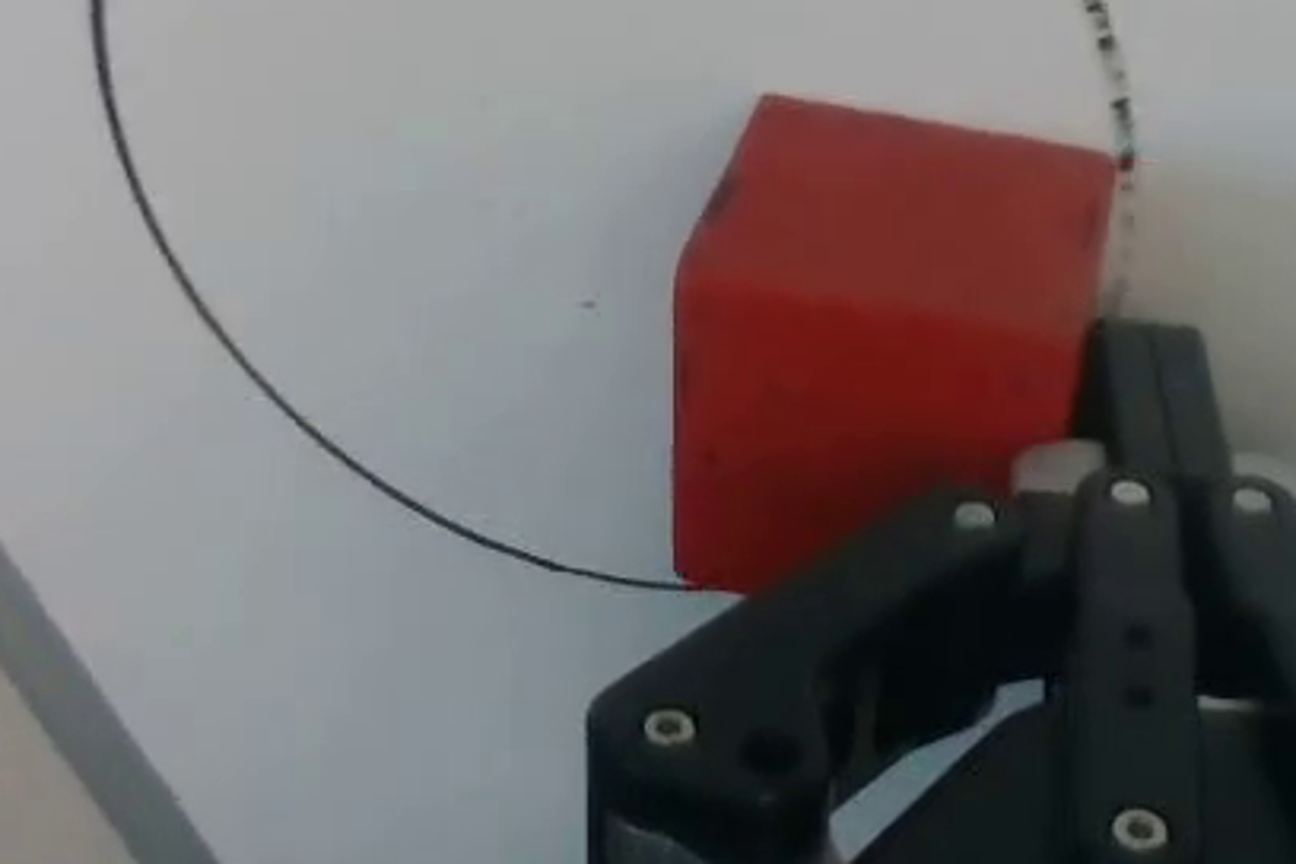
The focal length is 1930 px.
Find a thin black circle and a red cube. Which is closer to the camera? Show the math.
Thin black circle: at (309, 433), depth ≈ 32.3 cm
Red cube: at (887, 274), depth ≈ 23.3 cm
Compare the depths: 23.3 < 32.3
Answer: red cube
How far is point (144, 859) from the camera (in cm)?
40.6
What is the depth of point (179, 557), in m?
0.347
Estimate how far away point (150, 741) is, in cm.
38.2
